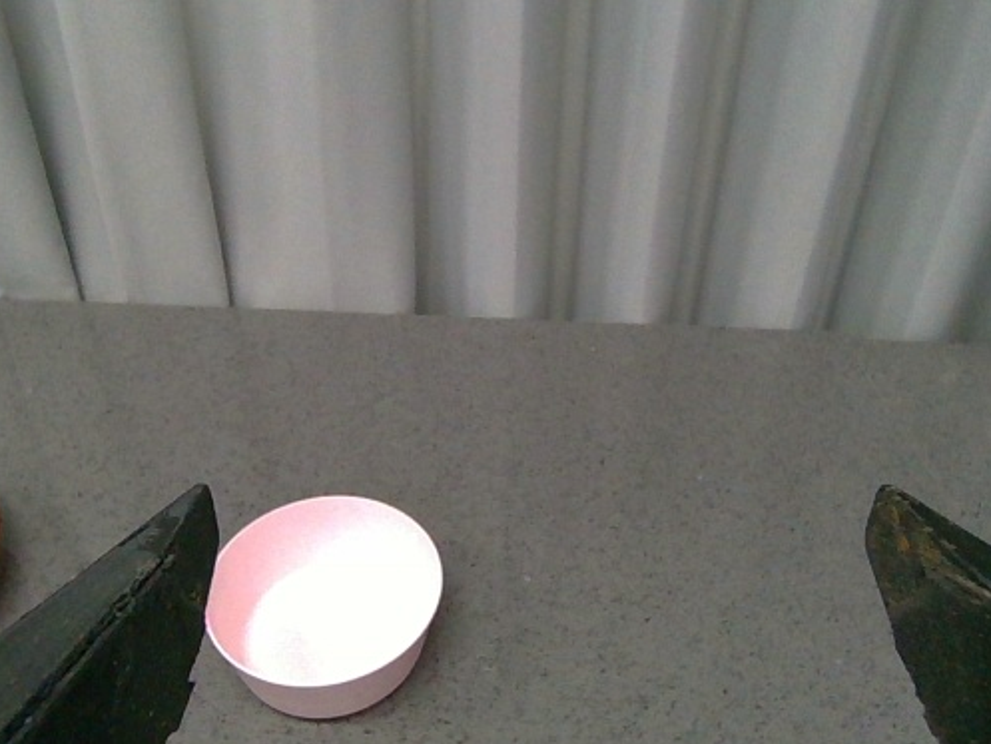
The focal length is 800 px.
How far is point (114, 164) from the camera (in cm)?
66.2
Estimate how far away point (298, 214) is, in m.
0.700
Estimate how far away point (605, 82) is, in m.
0.659
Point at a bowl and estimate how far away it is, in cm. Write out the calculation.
Pixel: (326, 591)
Opposite edges: (284, 710), (356, 496)
Size in pixels = sqrt((356 - 284)^2 + (710 - 496)^2) = 226 px
Real size: about 12.2 cm
Distance = focal length * real size / size in pixels = 800 * 12.2 / 226 = 43.2 cm
